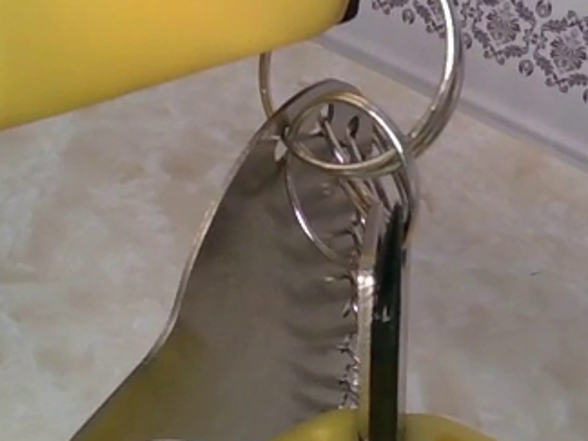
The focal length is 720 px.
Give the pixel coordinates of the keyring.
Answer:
(454, 53)

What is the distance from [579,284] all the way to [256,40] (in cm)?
45.3

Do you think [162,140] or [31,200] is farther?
[162,140]

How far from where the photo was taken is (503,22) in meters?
0.572

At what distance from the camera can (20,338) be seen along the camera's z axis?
1.435ft

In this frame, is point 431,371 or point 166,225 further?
point 166,225

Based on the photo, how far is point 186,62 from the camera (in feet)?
0.222

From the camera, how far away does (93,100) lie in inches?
2.58

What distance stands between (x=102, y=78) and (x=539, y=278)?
45.3cm

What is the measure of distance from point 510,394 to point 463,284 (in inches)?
3.33

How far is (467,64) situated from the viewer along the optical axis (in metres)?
0.618

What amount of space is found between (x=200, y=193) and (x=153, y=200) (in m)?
0.033

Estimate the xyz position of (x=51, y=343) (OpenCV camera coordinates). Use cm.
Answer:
(-13.9, 7.1, 43.6)

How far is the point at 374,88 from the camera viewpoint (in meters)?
0.627

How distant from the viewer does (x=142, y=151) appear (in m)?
0.557

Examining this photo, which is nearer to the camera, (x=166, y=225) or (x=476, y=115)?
(x=166, y=225)

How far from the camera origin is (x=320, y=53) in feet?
2.167

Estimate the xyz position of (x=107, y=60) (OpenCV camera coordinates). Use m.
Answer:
(-0.016, -0.014, 0.063)
